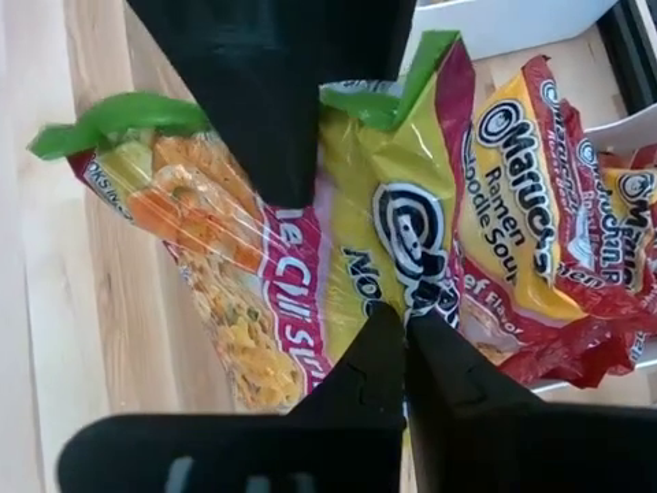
In terms of distance to the camera, which is greater: point [22, 228] or point [552, 271]?
A) point [552, 271]
B) point [22, 228]
=> B
Which sits further from the lens, point [95, 197] or point [197, 240]?
A) point [95, 197]
B) point [197, 240]
=> A
Can you tell how far point [22, 282] is from the camera?
A) 306 millimetres
B) 473 millimetres
=> A
Is point [85, 59] out past 600 millimetres from the camera?
A) No
B) Yes
=> A
At what distance from the camera does point [101, 93] appear?
A) 154 millimetres
B) 713 millimetres
C) 331 millimetres
=> C
Could you tell me how far apart point [95, 197] and point [197, 240] really are?
A) 232 millimetres
B) 449 millimetres
=> A
